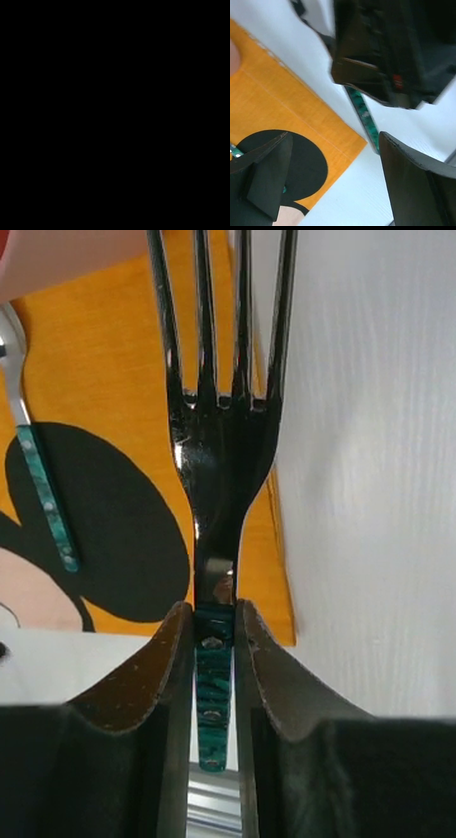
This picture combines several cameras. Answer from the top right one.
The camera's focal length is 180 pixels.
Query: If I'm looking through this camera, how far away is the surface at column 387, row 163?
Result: Around 12.7 cm.
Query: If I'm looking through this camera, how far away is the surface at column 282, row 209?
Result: Around 32.9 cm.
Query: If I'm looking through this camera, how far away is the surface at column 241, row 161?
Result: Around 8.5 cm.
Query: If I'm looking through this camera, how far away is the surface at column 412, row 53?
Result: Around 6.9 cm.
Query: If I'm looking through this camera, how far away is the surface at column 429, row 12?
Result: Around 6.4 cm.
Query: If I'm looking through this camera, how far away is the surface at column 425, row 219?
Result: Around 7.7 cm.
